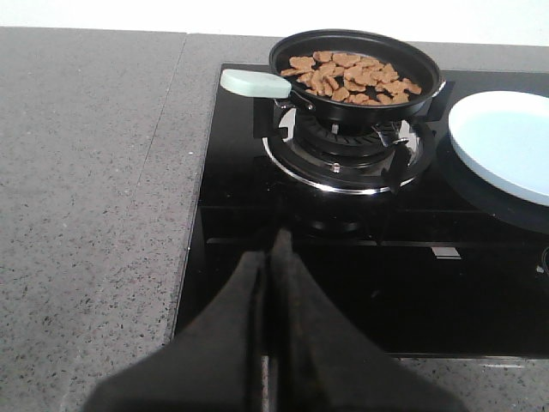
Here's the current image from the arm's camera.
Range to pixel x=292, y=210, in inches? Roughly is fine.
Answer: 15
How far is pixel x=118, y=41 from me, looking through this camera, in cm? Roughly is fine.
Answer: 63
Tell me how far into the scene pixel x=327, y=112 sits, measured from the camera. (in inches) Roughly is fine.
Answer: 14
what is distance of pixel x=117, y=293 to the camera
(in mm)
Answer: 319
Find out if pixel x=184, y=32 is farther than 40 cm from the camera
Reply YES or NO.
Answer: YES
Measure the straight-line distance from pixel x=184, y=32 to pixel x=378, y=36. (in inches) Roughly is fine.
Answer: 13
